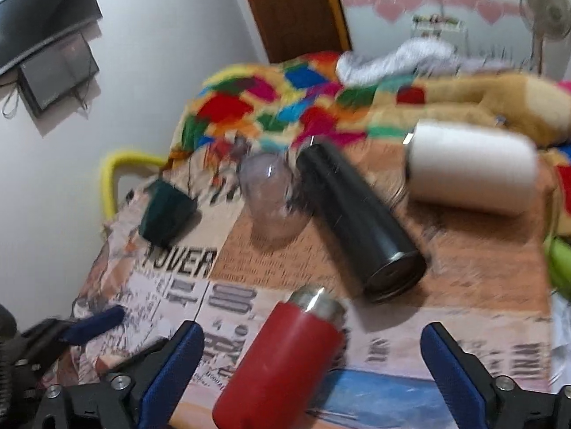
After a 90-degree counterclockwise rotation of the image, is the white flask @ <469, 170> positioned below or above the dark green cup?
Above
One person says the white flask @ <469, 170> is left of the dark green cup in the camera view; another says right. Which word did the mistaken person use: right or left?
Left
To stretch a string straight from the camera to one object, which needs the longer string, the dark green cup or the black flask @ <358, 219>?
The dark green cup
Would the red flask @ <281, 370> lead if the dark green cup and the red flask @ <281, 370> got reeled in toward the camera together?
Yes
